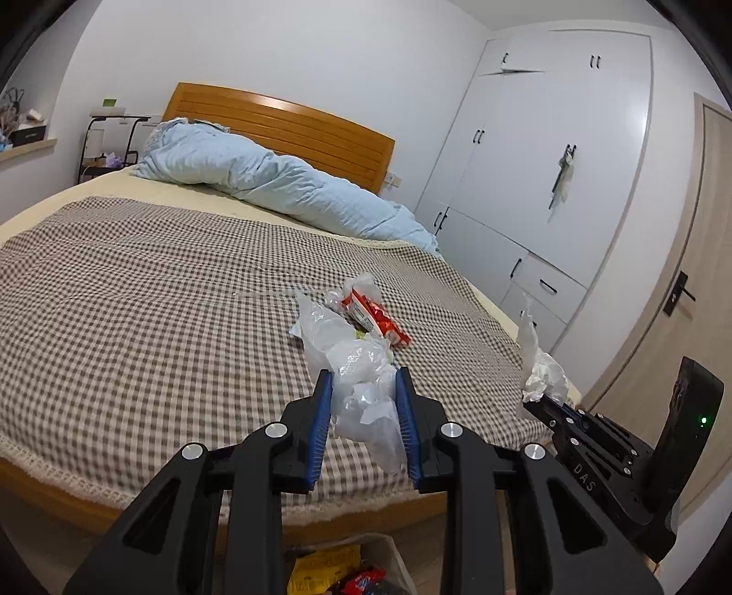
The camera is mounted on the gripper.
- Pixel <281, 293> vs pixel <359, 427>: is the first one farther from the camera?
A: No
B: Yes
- B
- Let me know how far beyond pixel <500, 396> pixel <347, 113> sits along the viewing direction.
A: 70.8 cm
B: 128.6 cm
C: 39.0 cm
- B
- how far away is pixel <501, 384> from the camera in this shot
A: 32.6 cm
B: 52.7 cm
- B
